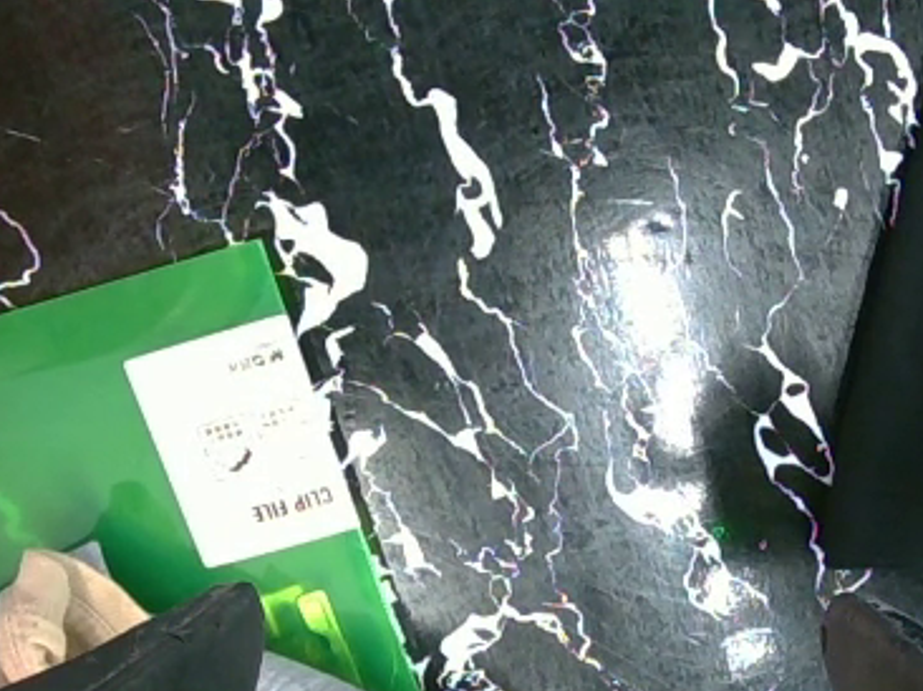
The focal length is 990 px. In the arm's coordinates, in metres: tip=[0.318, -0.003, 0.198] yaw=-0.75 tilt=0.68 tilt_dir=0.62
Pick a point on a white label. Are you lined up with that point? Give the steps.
White label: at (235, 417)
Going straight down, the gripper lands at: (460, 435)
Error right in the image: about -0.070 m
Error up in the image: about 0.008 m
Image right, in the arm's axes = (cos(yaw), sin(yaw)) = (cos(-0.75), sin(-0.75)) = (0.732, -0.682)
Image up, in the arm's axes = (-sin(yaw), cos(yaw)) = (0.682, 0.732)
Move = error right * image right + error up * image up = -0.070 * (0.732, -0.682) + 0.008 * (0.682, 0.732) = (-0.046, 0.054) m
New position = tip + move = (0.318, -0.003) + (-0.046, 0.054) = (0.272, 0.051) m
Distance to move = sqrt((-0.046)^2 + 0.054^2) = 0.071 m
Lined up (within 0.02 m)? 0.071 >= 0.02, so no
